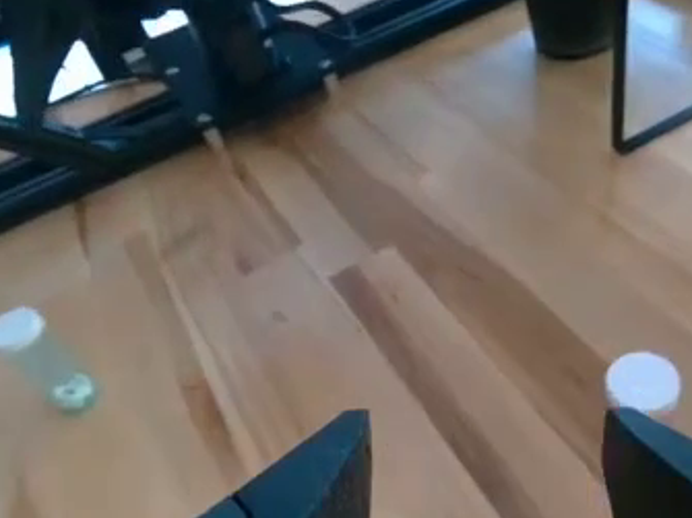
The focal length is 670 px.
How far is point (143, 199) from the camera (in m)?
0.501
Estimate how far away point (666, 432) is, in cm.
9.5
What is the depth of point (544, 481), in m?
0.293
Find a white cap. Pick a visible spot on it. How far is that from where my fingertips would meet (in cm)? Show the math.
Where the fingertips would meet: at (499, 435), depth: about 10.9 cm
White cap: at (643, 384), depth: about 24.5 cm
Ahead = object depth - fingertip depth = 24.5 - 10.9 = 13.6 cm
Right of the fingertips: about 6.6 cm
Down from the fingertips: about 0.5 cm
Total distance = sqrt(ahead^2 + right^2 + down^2) = sqrt(13.6^2 + 6.6^2 + 0.5^2) = 15.1 cm
